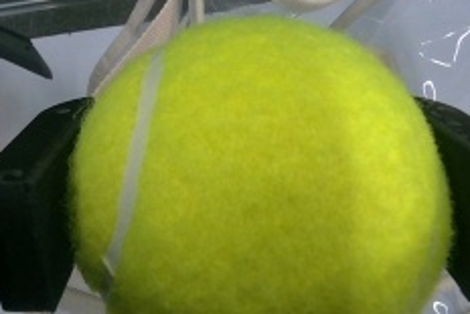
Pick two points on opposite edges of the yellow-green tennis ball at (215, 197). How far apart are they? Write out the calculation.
Actual span ~ 6.5 cm
Opposite edges: (71, 197), (448, 197)
Span in the image = 448 - 71 = 377 px
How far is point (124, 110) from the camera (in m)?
0.073
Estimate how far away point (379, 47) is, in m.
0.360
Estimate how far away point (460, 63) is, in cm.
35.5
